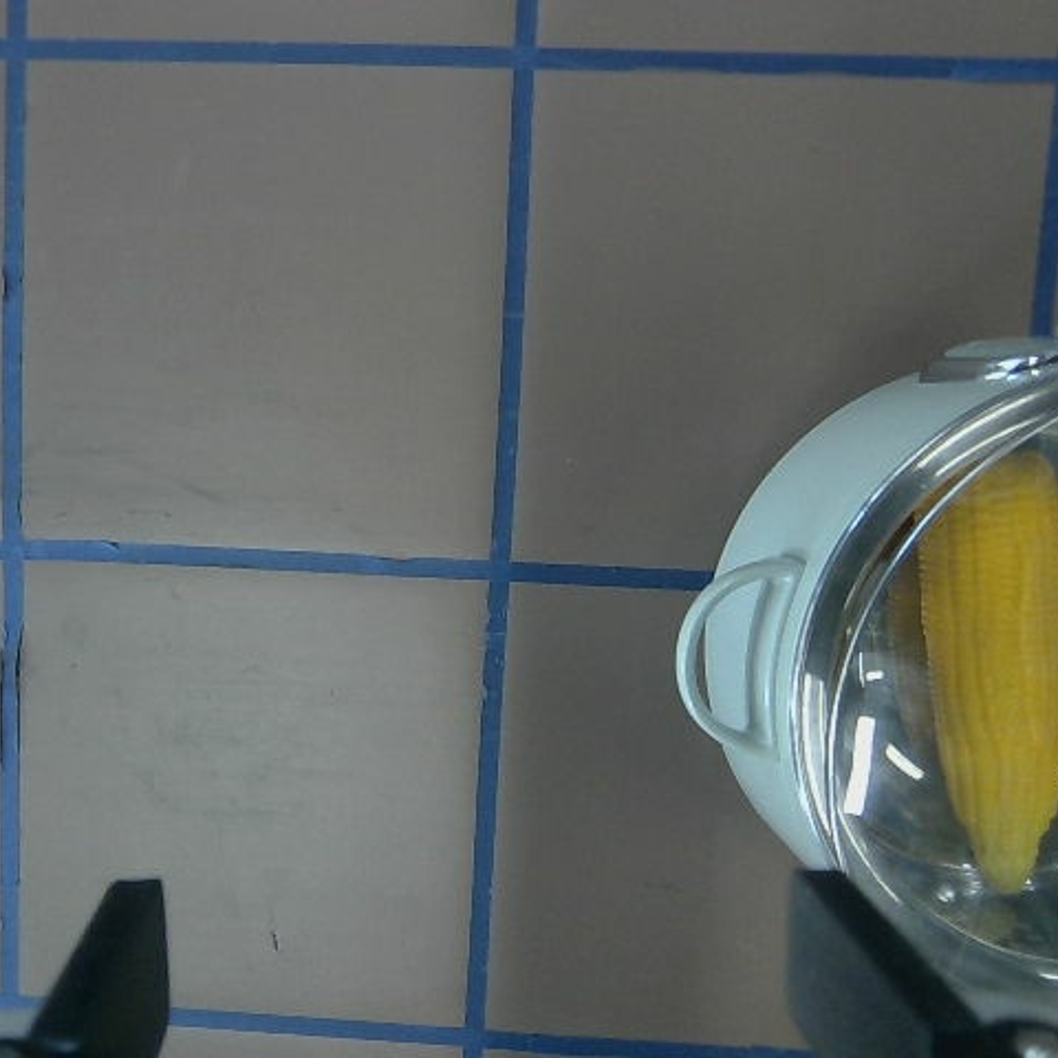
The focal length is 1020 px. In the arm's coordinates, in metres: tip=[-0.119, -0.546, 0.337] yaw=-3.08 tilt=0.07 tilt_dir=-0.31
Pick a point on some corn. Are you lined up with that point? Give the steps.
Corn: at (992, 571)
Going straight down, the gripper lands at: (463, 596)
Error right in the image ≈ 0.200 m
Error up in the image ≈ 0.023 m
Image right, in the arm's axes = (cos(yaw), sin(yaw)) = (cos(-3.08), sin(-3.08)) = (-0.998, -0.062)
Image up, in the arm's axes = (-sin(yaw), cos(yaw)) = (0.062, -0.998)
Move = error right × image right + error up × image up = 0.200 × (-0.998, -0.062) + 0.023 × (0.062, -0.998) = (-0.198, -0.035) m
Goal = tip + move = (-0.119, -0.546) + (-0.198, -0.035) = (-0.317, -0.581) m
Length of the move = √((-0.198)² + (-0.035)²) = 0.201 m
Lined up (within 0.02 m)? 0.201 ≥ 0.02, so no
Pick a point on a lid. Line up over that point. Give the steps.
Lid: at (944, 695)
Going straight down, the gripper lands at: (463, 596)
Error right in the image ≈ 0.194 m
Error up in the image ≈ -0.029 m
Image right, in the arm's axes = (cos(yaw), sin(yaw)) = (cos(-3.08), sin(-3.08)) = (-0.998, -0.062)
Image up, in the arm's axes = (-sin(yaw), cos(yaw)) = (0.062, -0.998)
Move = error right × image right + error up × image up = 0.194 × (-0.998, -0.062) + (-0.029) × (0.062, -0.998) = (-0.195, 0.017) m
Goal = tip + move = (-0.119, -0.546) + (-0.195, 0.017) = (-0.314, -0.529) m
Length of the move = √((-0.195)² + 0.017²) = 0.196 m
Lined up to begin with (within 0.02 m)? 0.196 ≥ 0.02, so no
